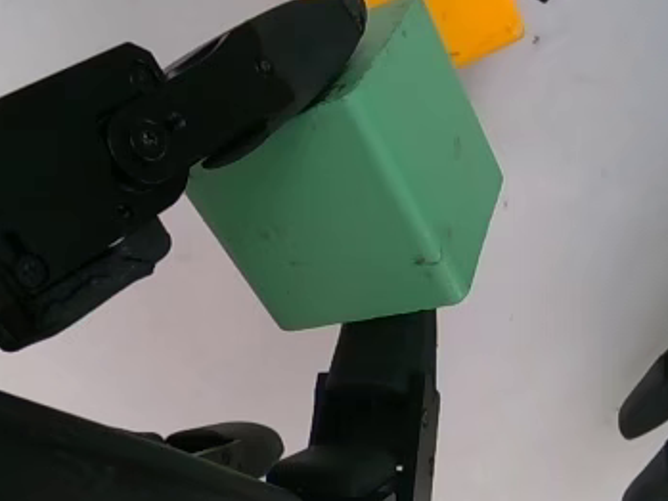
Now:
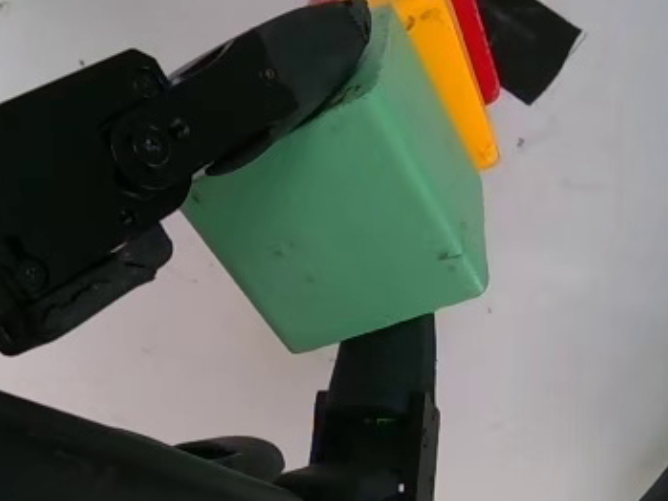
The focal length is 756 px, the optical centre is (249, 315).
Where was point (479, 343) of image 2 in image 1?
[496, 238]
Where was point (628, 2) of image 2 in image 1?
out of view
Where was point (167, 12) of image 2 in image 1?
out of view
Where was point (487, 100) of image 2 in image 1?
out of view
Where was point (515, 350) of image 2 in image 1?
[530, 244]
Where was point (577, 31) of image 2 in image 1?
out of view
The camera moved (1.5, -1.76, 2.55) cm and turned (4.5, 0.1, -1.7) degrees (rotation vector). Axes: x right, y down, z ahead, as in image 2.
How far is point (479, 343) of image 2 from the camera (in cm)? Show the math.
In image 1: (496, 238)
Lens distortion: small
With the camera's turn undone = (496, 238) rotated by (-4.5, -0.1, 1.7) degrees = (495, 305)
Parallax in y = 305 − 343 = -38 px
Pixels from centre = 305 − 315 = -10 px
Depth = (focal length × move down − pixels from centre × move ahead) ÷ parallax = (756 × (-1.76) − (-10) × 2.55) ÷ (-38) = (-1330.56 − (-25.5)) ÷ (-38) = -1305.06 ÷ (-38) = 34.3 cm
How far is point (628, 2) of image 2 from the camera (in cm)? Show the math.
In image 1: out of view, so can't triangulate
Estimated depth ≈ 24.9 cm
